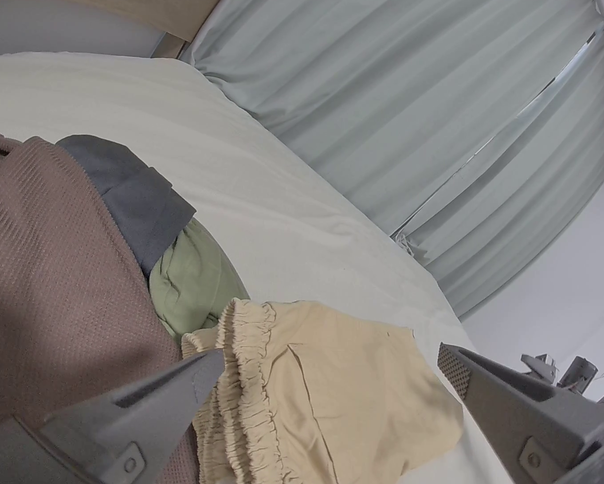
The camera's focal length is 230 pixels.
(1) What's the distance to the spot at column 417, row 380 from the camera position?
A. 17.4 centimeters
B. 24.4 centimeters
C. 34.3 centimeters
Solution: C
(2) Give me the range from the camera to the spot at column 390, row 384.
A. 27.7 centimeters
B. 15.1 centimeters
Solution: A
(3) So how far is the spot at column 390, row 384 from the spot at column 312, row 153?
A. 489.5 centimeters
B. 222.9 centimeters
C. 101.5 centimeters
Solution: C
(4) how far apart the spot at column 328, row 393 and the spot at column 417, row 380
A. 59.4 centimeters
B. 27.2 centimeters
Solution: B
